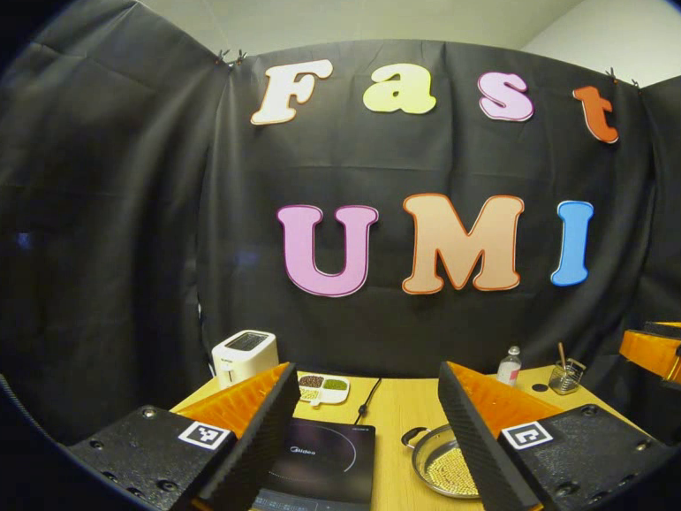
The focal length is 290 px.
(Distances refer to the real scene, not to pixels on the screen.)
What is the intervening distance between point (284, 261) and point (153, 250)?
1.439ft

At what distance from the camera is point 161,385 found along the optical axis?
0.721m

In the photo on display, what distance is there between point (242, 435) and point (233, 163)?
0.987 meters

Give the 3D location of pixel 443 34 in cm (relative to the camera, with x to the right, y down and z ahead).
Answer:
(50.4, -131.0, 96.5)

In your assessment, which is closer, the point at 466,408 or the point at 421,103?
the point at 466,408

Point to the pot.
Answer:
(443, 469)

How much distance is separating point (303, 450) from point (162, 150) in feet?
3.296

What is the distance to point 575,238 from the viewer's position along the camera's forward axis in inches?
24.97

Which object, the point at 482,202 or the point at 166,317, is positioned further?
the point at 166,317

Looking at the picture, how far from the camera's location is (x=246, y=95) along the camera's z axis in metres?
0.898

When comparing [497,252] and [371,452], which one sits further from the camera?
[497,252]

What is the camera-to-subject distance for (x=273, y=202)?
2.876 feet

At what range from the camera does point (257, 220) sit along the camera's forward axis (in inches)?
35.18

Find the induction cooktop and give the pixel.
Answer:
(325,469)

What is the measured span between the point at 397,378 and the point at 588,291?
0.699 meters

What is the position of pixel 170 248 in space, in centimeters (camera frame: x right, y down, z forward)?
(-56.6, -1.6, 81.4)

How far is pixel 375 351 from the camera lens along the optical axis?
0.825m

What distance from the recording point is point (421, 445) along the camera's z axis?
1.278ft

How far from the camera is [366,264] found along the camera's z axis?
0.810m
